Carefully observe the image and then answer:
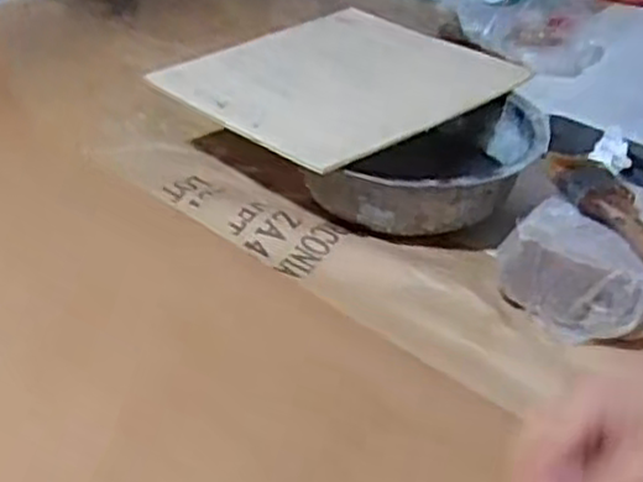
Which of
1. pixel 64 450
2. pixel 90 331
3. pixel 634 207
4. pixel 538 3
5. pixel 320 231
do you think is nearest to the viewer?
pixel 64 450

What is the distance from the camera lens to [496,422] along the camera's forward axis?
50.4 centimetres

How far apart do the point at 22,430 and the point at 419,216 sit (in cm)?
35.7

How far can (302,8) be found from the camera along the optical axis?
1219mm

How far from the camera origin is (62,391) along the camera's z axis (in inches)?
18.66

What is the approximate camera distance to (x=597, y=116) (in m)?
0.97

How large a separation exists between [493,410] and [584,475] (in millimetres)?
159

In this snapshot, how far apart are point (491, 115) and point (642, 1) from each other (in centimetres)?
60.2

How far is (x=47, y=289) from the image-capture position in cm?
53.3

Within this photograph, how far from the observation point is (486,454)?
1.585 feet

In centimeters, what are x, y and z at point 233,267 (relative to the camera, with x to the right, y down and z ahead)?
(-6.3, 1.9, 58.2)

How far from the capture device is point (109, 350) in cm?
50.6

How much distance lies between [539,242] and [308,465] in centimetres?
24.5

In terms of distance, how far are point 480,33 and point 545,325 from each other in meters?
0.56

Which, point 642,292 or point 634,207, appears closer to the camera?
point 642,292

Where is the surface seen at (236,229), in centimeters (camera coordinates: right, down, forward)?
(-7.4, -1.0, 71.1)

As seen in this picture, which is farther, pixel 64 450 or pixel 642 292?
pixel 642 292

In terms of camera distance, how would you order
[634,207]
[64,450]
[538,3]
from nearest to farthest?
[64,450] → [634,207] → [538,3]

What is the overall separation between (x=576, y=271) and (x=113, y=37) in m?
0.77

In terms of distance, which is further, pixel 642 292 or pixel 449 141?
pixel 449 141

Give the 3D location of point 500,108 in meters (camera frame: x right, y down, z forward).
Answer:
(0.157, -0.117, 0.754)

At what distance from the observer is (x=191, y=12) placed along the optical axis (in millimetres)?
1200

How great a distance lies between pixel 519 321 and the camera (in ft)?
2.03
